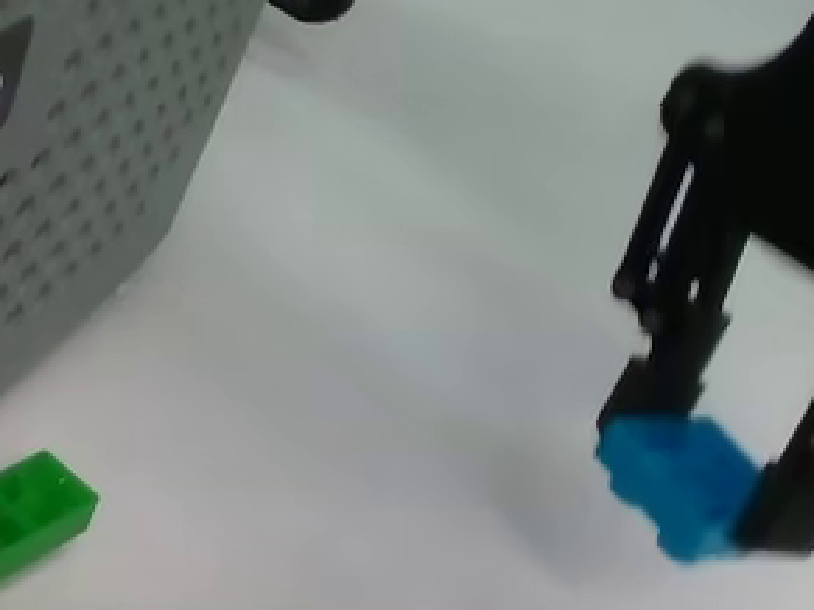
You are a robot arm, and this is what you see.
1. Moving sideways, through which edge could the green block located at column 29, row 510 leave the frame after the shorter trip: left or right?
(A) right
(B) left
(B)
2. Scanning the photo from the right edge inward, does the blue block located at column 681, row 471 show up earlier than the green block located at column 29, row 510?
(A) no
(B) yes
(B)
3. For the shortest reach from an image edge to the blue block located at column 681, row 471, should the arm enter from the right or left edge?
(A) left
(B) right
(B)
